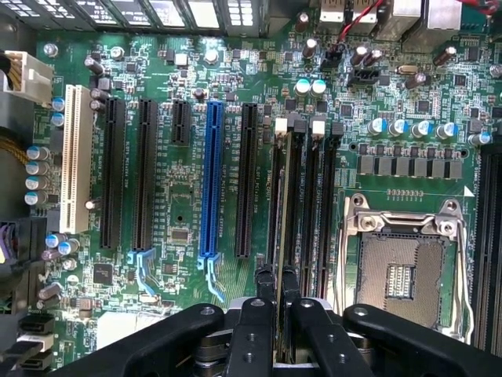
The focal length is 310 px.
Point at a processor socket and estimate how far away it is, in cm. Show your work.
Location: (400, 275)
Edges: (338, 248), (467, 272)
Size in pixels = √((467 − 338)² + (272 − 248)²) = 131 px
Real size ≈ 7.8 cm
Distance from the camera = focal length × real size / size in pixels = 310 × 7.8 / 131 = 18.5 cm
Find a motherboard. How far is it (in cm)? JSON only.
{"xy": [181, 227], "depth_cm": 19.0}
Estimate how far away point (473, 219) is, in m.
0.184
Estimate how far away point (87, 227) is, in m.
0.191
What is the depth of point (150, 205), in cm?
18.8
